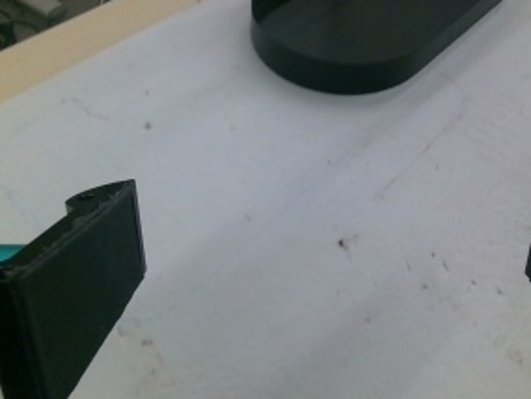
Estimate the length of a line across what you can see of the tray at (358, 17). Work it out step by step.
Real size: about 18.6 cm
Edge pixels: (252, 22), (474, 22)
Size in the image = 474 - 252 = 222 px
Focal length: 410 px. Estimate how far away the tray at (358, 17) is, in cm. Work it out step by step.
Depth = focal length * real size / size in the image = 410 * 18.6 / 222 = 34.4 cm
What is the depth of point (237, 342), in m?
0.201
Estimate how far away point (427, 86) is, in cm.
30.8
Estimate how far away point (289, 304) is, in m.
0.212
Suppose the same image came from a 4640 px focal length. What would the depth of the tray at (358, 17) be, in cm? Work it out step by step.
Depth = focal length * real size / size in the image = 4640 * 18.6 / 222 = 388.8 cm
